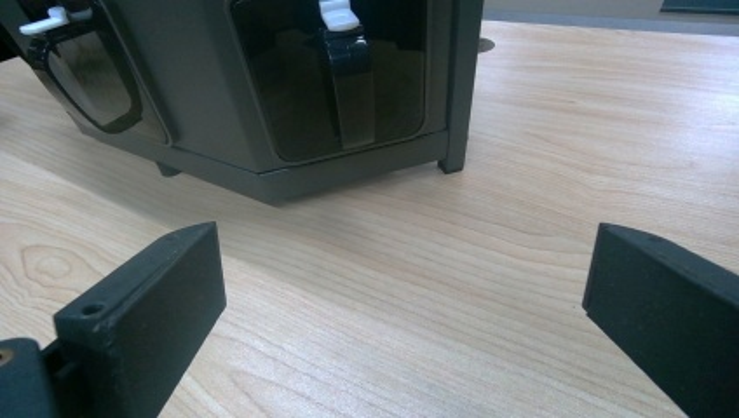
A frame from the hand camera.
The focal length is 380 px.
range point x=694, y=204 to point x=670, y=77 (m) = 0.111
point x=670, y=77 depth estimate (m) = 0.205
range to point x=236, y=249 (m) = 0.135
closest to lens, point x=541, y=272 or point x=525, y=195 = point x=541, y=272
lens-to-point x=509, y=84 distance (m) = 0.213
more distant of point x=440, y=307 / point x=694, y=204 = point x=694, y=204
